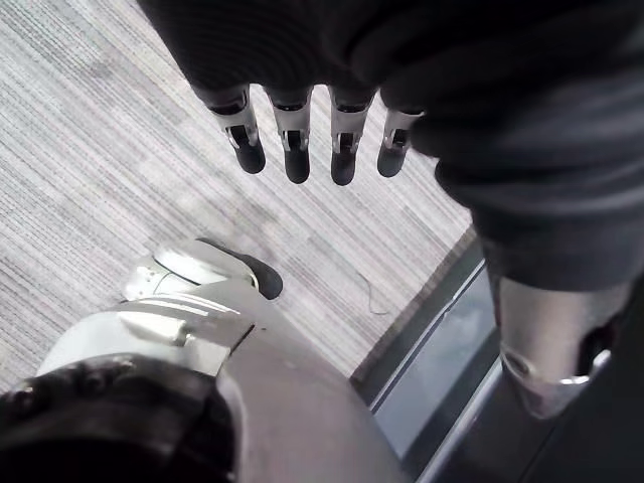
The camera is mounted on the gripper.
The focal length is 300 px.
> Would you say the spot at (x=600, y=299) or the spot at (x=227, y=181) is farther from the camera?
The spot at (x=227, y=181).
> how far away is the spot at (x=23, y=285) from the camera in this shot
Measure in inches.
19.3 in.
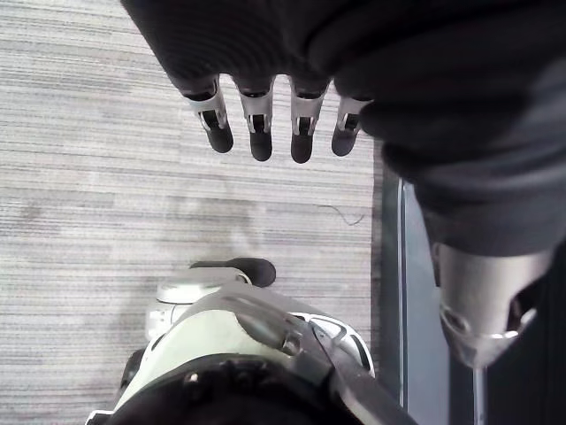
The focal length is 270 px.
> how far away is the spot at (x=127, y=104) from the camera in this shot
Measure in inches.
22.1 in.
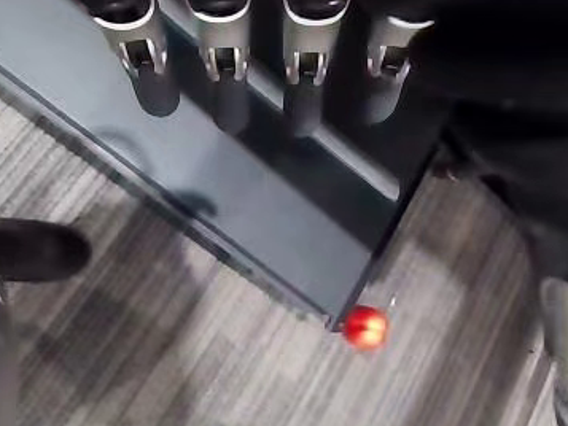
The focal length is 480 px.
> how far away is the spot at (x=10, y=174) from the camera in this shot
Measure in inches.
21.2 in.
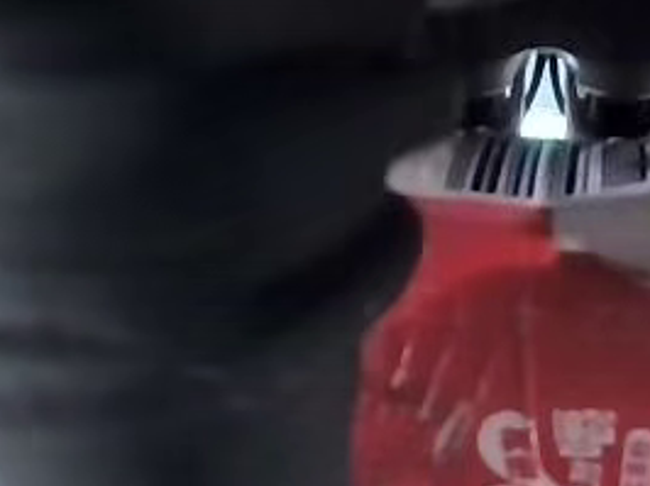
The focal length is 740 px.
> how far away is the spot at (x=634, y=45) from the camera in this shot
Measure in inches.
3.4 in.
